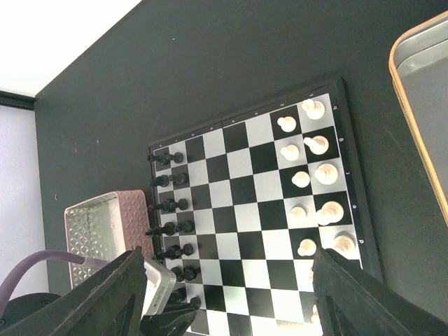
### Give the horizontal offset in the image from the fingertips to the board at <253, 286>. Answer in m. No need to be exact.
right: 0.03

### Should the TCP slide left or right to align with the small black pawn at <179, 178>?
left

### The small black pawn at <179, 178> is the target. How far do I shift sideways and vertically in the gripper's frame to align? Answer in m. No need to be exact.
left: 0.06, down: 0.10

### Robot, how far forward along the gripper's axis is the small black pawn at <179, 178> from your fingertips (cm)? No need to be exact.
26

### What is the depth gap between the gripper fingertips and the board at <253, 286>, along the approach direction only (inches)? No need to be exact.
6

